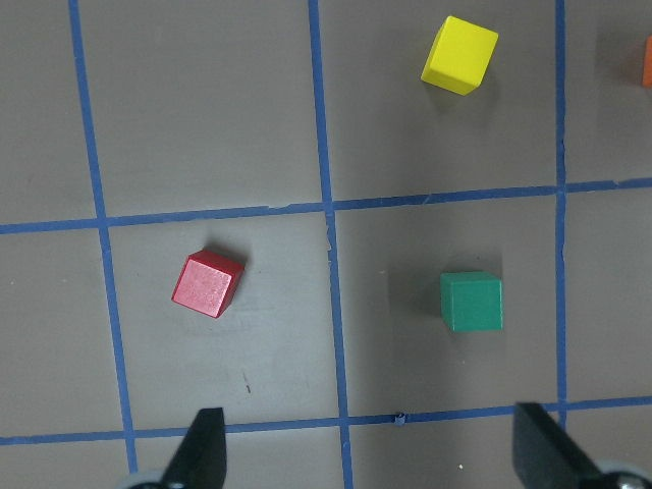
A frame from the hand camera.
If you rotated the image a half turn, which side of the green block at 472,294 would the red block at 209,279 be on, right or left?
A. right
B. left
A.

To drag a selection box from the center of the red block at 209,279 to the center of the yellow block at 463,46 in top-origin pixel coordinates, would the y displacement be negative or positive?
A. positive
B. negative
B.

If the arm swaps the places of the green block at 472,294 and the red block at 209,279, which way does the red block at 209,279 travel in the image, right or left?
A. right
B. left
A.

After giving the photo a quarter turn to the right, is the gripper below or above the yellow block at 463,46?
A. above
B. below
A.

